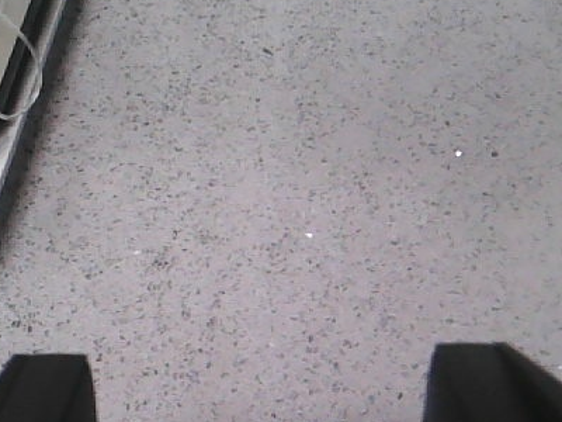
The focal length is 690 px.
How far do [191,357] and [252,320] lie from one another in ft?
0.098

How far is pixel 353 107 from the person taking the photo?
0.356 metres

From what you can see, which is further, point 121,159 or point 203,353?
point 121,159

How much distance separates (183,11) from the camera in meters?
0.381

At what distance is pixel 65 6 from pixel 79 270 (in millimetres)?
162

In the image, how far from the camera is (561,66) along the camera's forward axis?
1.250 feet

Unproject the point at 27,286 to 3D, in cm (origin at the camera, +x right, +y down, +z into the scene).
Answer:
(-10.8, 3.2, 29.0)

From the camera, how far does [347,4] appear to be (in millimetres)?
394

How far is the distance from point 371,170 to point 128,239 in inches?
4.73

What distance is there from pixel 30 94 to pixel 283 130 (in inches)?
4.78

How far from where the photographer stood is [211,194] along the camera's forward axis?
0.322 m

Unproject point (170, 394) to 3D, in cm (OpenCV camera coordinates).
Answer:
(-4.4, 7.3, 27.3)

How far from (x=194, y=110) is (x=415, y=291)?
0.139m

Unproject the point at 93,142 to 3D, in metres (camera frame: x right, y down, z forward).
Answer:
(-0.091, -0.033, 0.331)

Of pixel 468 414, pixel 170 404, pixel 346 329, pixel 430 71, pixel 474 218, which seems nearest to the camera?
pixel 468 414

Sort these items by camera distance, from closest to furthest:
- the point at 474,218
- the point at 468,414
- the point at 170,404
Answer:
the point at 468,414
the point at 170,404
the point at 474,218

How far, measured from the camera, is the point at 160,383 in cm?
27.5

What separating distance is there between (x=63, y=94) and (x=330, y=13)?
15.3 cm

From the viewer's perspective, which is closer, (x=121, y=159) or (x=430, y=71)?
(x=121, y=159)

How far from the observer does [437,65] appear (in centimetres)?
37.5

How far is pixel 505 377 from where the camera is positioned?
0.099 m

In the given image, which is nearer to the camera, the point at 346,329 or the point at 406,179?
the point at 346,329

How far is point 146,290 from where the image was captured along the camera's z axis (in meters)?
0.295
